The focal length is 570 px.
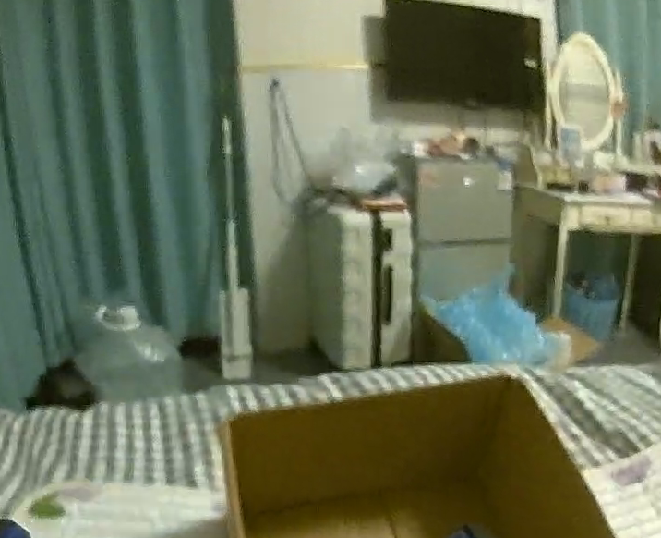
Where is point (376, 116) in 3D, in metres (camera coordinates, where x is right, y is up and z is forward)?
(0.194, 0.610, 2.232)

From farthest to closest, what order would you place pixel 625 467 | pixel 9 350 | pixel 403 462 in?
pixel 9 350 > pixel 625 467 > pixel 403 462

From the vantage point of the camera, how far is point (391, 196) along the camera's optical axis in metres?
1.963

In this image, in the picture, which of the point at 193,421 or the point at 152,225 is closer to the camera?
the point at 193,421

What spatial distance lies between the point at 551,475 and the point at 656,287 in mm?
2501

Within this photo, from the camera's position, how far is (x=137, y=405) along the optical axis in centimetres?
58.5

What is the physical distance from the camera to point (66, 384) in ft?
5.969

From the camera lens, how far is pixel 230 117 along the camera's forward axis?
217.1 centimetres

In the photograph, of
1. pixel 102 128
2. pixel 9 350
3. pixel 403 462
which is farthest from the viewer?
pixel 102 128

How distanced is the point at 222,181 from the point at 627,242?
1.892m

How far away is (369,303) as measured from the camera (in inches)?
77.21

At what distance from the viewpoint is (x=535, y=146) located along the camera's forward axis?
234.0 cm

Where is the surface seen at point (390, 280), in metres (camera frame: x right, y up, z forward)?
(0.204, -0.036, 1.955)

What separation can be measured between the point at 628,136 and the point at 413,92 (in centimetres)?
112.7

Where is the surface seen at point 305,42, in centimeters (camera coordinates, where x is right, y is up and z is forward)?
(-7.0, 89.5, 212.1)

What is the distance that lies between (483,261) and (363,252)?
18.83 inches

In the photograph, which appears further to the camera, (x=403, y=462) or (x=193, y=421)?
(x=193, y=421)

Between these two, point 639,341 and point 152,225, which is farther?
point 639,341

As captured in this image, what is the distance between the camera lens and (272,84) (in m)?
2.132

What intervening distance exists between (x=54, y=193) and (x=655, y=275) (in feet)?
8.718

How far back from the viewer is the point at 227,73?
2120 mm

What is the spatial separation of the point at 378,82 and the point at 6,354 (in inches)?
67.87

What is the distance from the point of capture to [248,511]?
0.397m
